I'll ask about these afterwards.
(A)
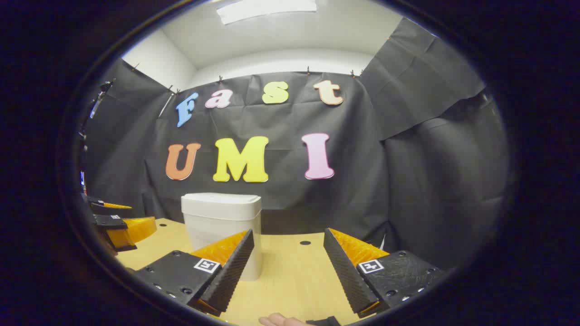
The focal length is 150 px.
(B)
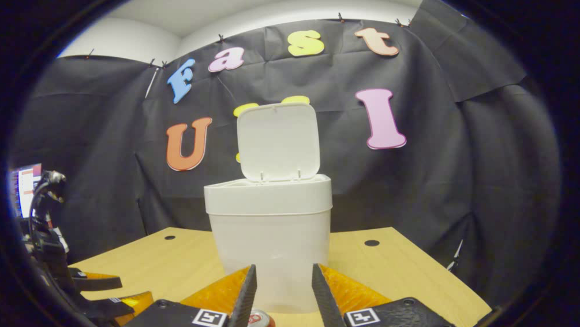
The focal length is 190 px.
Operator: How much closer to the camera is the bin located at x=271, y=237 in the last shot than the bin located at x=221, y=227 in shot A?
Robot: 4.1 cm
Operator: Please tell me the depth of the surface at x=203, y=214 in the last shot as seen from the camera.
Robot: roughly 79.7 cm
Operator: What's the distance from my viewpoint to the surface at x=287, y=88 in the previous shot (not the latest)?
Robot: roughly 92.8 cm
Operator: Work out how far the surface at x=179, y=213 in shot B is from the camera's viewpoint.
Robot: roughly 82.9 cm
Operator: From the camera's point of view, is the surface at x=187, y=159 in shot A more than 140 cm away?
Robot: nope
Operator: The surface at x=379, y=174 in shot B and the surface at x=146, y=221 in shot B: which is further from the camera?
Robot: the surface at x=146, y=221 in shot B
